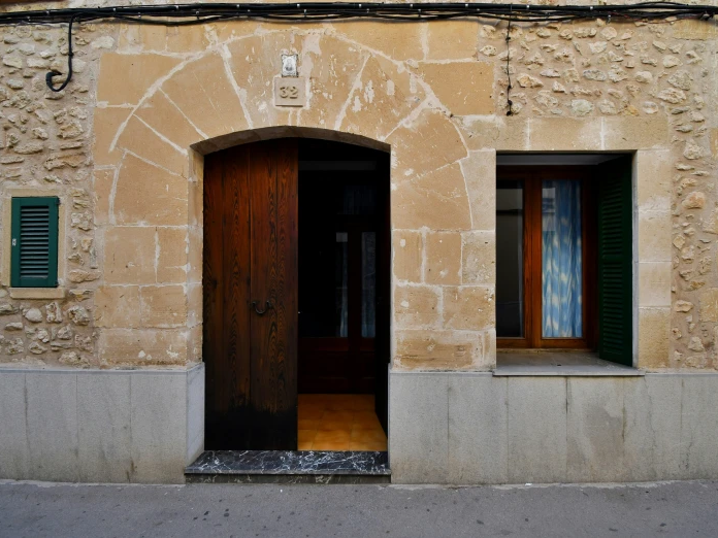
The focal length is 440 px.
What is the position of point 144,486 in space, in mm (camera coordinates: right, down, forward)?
(-1714, 1752, 3632)

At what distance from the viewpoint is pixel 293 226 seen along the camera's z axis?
4.03 meters

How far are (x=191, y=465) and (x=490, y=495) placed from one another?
95.2 inches

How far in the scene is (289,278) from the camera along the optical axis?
4016 mm

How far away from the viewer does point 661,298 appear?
3512 mm

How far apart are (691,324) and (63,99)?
5534mm

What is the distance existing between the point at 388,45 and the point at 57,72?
2.79 meters

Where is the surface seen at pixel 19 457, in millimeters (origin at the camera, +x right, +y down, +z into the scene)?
(-2795, 1551, 3768)

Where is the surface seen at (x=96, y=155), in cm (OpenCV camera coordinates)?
(-218, -95, 378)

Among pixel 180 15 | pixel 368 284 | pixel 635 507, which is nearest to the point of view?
pixel 635 507

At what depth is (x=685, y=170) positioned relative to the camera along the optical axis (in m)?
3.53

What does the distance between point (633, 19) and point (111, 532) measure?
5.50 metres

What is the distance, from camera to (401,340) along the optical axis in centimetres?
360

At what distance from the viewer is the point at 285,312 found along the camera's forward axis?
4.02 metres

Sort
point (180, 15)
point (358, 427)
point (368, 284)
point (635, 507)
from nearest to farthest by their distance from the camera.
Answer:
point (635, 507), point (180, 15), point (358, 427), point (368, 284)

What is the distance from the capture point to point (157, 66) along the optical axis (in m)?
3.76

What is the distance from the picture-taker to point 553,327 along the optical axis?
4.27 metres

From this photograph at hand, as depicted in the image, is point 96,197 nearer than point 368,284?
Yes

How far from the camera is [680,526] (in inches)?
116

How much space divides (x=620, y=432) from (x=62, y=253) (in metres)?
4.81

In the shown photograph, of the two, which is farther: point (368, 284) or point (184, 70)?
point (368, 284)

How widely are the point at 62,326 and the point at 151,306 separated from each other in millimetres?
790
